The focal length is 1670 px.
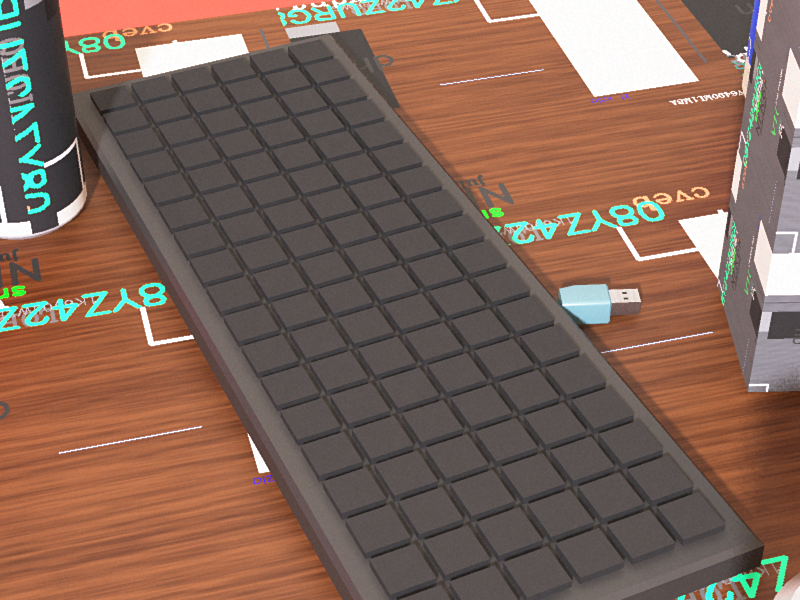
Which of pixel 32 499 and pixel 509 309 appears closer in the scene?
pixel 32 499

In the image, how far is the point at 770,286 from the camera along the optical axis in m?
0.582

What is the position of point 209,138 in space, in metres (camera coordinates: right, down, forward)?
(-0.082, -0.070, 0.720)

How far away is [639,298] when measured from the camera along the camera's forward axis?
2.107ft

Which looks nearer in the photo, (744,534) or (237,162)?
(744,534)

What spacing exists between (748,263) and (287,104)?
229 mm

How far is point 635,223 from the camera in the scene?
0.695 meters

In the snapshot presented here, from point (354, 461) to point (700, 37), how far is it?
1.147 ft

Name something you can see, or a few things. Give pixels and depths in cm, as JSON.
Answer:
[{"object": "plug", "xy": [598, 303], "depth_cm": 63.8}]

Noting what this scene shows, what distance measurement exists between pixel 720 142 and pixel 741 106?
0.033 meters

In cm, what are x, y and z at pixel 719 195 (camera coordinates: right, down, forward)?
(13.6, -4.5, 71.1)

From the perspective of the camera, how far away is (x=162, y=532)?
0.561 meters

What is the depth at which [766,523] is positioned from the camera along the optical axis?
0.564 m

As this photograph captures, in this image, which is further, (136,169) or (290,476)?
(136,169)

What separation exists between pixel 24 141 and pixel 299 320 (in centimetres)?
13.5

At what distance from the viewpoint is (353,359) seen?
603 millimetres

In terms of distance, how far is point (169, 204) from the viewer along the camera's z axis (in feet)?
2.221

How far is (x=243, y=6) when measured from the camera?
249.3cm
